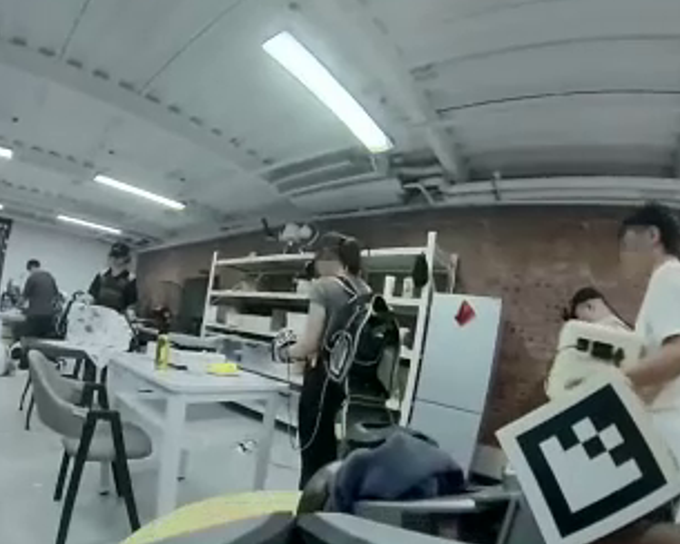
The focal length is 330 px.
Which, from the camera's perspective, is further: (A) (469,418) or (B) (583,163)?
(B) (583,163)

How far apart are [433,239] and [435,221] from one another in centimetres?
81.0

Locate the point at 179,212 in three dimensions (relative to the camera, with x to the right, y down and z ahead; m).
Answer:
(-2.576, -1.049, 5.228)

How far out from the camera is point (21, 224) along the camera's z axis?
13.793 ft

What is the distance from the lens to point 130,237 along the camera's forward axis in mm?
5177

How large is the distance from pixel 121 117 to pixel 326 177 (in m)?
2.24

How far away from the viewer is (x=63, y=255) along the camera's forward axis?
4.61m

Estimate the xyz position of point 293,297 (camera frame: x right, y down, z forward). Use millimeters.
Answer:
(-506, 271, 3653)

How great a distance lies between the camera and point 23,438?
1600 mm

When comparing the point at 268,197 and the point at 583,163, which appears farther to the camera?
the point at 268,197

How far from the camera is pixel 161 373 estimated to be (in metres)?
1.18

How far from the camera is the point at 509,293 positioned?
3.01 meters

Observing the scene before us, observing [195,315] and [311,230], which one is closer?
[311,230]

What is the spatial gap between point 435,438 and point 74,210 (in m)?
6.03

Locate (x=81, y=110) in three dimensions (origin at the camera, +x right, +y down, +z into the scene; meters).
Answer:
(-2.549, -1.820, 2.863)

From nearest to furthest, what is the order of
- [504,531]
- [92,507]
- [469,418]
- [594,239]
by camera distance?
[504,531] → [92,507] → [469,418] → [594,239]

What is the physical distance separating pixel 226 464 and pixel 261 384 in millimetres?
1223

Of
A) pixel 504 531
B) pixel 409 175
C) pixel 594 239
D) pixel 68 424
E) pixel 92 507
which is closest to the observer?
pixel 504 531

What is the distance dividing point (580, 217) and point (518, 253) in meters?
0.65

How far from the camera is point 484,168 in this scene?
339.0cm

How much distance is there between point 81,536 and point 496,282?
355.8 cm

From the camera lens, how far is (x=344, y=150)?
339.1 centimetres

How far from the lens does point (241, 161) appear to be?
369.4cm
